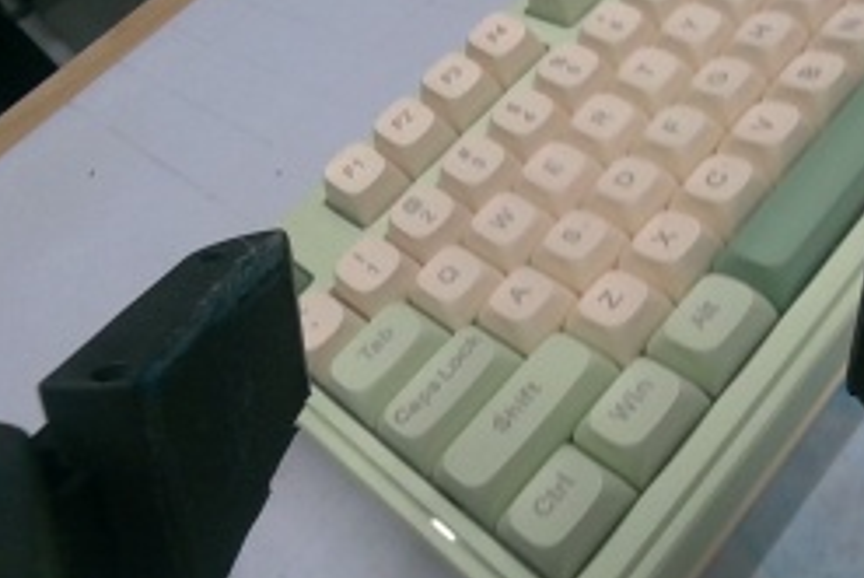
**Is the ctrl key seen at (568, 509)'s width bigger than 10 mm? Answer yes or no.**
yes

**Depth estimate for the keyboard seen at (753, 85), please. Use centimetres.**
18.4

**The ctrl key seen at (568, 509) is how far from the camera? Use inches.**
5.4

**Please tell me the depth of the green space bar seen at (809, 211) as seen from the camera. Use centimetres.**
15.8

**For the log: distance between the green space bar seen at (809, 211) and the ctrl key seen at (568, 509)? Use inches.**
3.1

